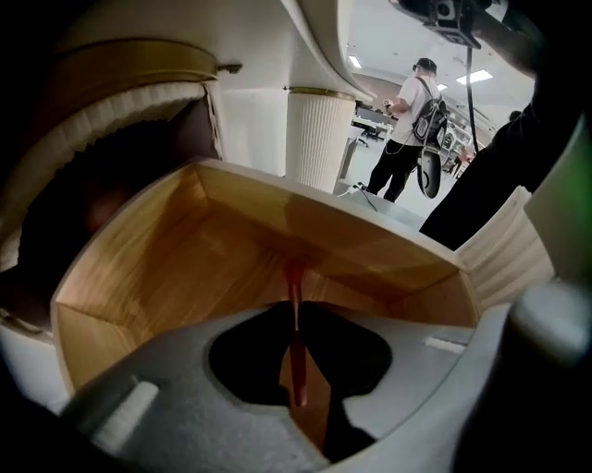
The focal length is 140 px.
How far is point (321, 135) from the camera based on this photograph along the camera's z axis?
470 millimetres

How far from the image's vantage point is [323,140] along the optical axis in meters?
0.49

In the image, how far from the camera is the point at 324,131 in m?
0.46
